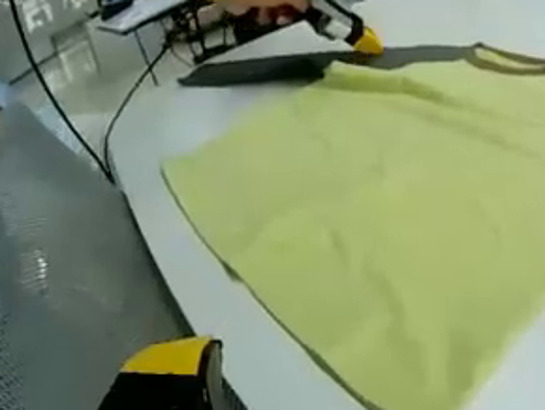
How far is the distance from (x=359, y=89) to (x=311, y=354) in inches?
12.26

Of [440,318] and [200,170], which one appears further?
[200,170]

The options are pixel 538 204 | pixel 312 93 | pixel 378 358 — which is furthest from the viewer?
pixel 312 93

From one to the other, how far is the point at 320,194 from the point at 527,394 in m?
0.206

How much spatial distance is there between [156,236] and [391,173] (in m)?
0.206

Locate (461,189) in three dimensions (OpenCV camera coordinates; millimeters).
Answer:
(135, -10, 263)

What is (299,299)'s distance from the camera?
0.239 meters

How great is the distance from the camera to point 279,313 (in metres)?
0.238

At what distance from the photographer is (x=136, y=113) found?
594 millimetres

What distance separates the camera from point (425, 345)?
187 millimetres

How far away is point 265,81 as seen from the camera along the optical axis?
53.6cm

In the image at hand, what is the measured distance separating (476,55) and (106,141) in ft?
1.745

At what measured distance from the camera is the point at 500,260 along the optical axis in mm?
208

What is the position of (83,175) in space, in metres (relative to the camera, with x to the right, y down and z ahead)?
(-0.200, -0.024, 0.381)

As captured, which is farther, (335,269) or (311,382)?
(335,269)

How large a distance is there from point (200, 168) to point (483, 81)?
314mm

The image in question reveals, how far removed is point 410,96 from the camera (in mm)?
386

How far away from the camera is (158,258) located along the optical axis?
0.313 m

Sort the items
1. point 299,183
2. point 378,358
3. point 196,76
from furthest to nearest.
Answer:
point 196,76
point 299,183
point 378,358

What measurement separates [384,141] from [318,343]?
0.643 feet

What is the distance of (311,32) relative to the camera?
26.87 inches

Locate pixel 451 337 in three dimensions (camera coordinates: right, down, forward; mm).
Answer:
(89, 72, 184)

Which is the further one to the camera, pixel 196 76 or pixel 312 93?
pixel 196 76
